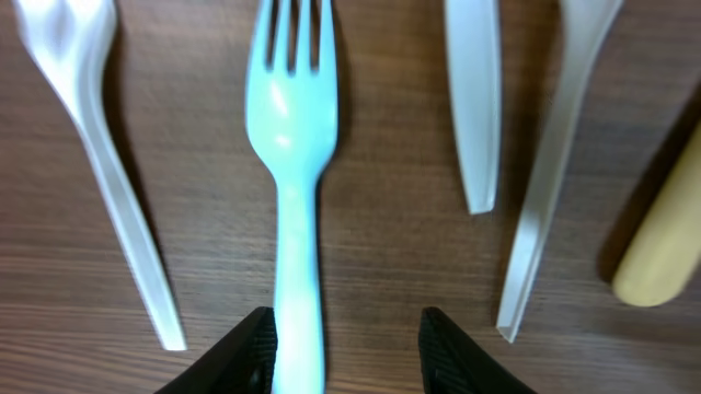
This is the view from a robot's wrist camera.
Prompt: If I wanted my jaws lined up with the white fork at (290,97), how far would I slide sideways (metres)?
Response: left by 0.016

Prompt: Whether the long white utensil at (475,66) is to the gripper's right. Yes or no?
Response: Yes.

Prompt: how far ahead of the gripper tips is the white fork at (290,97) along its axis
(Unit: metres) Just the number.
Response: 0.031

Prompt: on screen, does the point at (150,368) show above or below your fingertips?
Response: Below.

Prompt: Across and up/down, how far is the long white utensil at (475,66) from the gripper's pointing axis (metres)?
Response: right by 0.035, up by 0.062

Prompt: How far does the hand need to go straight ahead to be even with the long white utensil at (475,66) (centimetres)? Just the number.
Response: 3.2

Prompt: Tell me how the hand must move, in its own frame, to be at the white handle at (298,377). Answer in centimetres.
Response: left by 2.0, down by 5.5, forward by 2.5

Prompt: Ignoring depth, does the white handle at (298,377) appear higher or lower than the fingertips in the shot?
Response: Lower.

